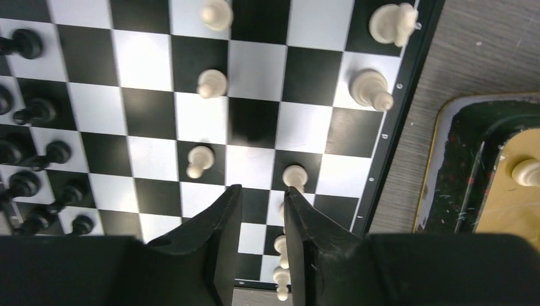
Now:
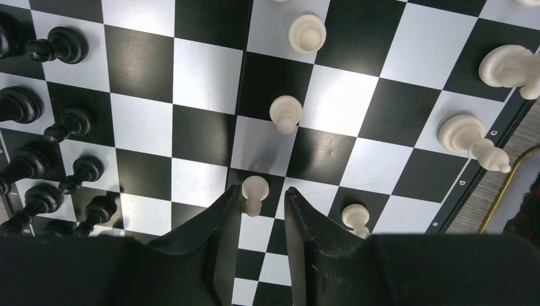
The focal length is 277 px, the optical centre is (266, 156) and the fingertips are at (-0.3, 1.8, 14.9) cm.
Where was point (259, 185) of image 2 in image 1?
[203, 153]
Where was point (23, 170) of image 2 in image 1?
[2, 156]
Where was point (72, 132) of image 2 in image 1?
[38, 118]
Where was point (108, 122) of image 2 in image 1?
[69, 108]
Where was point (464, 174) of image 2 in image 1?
[384, 127]
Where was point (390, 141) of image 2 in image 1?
[310, 102]
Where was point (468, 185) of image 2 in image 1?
[391, 138]
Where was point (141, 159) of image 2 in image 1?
[101, 140]
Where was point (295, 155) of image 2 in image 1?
[232, 123]
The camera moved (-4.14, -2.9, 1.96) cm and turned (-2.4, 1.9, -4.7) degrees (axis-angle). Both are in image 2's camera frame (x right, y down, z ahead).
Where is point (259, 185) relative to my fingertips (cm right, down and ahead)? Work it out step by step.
Same point in image 1: (203, 153)
Lens distortion: small
With the camera's turn undone = (203, 153) rotated by (2.4, -1.9, 4.7) degrees = (194, 136)
Shift in x = 194 - 259 = -65 px
Pixels from centre = 194 - 266 = -72 px
Depth = (focal length × move right - pixels from centre × move ahead) / shift = (277 × (-4.14) - (-72) × 1.96) / (-65) = (-1146.78 - (-141.12)) / (-65) = -1005.66 / (-65) = 15.5 cm
Right of the camera = (x - centre x) × depth / focal length = (259 - 266) × 15.5 / 277 = -0.4 cm
Down from the camera = (y - centre y) × depth / focal length = (185 - 156) × 15.5 / 277 = 1.6 cm
From the fingertips = (right, down, depth) - fingertips = (-0.4, 1.6, 15.5) - (-0.3, 1.8, 14.9) = (-0.1, -0.2, 0.6) cm
Between the fingers? maybe
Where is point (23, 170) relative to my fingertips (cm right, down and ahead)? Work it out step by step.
Same point in image 1: (2, 156)
Lens distortion: small
With the camera's turn undone = (2, 156) rotated by (2.4, -1.9, 4.7) degrees = (-15, 121)
Shift in y = 121 - 170 = -49 px
Pixels from centre = 121 - 156 = -35 px
Depth = (focal length × move down - pixels from centre × move ahead) / shift = (277 × (-2.9) - (-35) × 1.96) / (-49) = (-803.3 - (-68.6)) / (-49) = -734.7 / (-49) = 15.0 cm
Right of the camera ≈ -13.4 cm
Down from the camera ≈ 0.8 cm
From the fingertips = (right, down, depth) - fingertips = (-13.4, 0.8, 15.0) - (-0.3, 1.8, 14.9) = (-13.1, -1.0, 0.1) cm
Between the fingers? no
